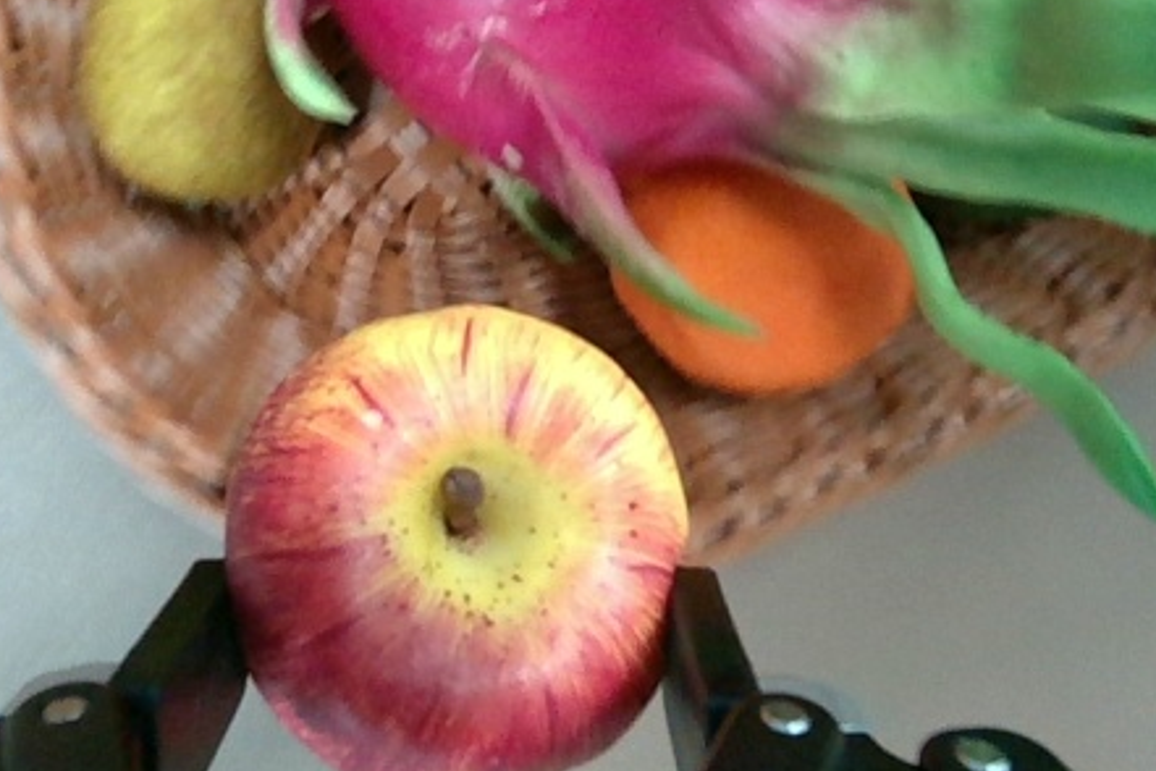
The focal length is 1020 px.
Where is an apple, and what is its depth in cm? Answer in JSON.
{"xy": [460, 520], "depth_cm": 14.0}
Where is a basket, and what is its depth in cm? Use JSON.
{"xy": [169, 316], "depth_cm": 23.4}
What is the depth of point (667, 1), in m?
0.171
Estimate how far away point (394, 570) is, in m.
0.134
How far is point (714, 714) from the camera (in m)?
0.120
